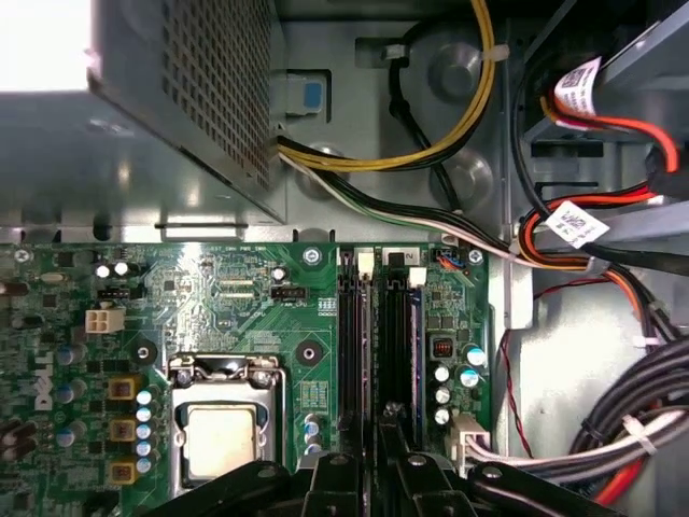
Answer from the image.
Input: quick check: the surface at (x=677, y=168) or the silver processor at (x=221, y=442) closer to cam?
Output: The surface at (x=677, y=168).
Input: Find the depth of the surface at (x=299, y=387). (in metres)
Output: 0.188 m.
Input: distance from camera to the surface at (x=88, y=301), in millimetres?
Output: 192 mm.
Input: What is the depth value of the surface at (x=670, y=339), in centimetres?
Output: 14.1 cm.
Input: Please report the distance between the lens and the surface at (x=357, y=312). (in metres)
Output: 0.172 m.
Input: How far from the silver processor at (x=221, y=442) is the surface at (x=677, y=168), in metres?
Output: 0.190 m.
